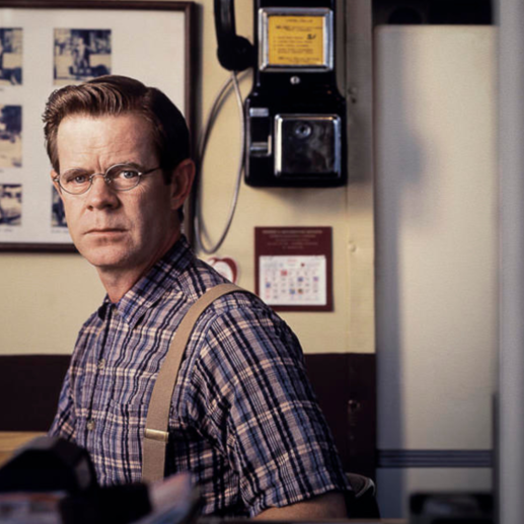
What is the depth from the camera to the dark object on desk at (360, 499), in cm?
155.1
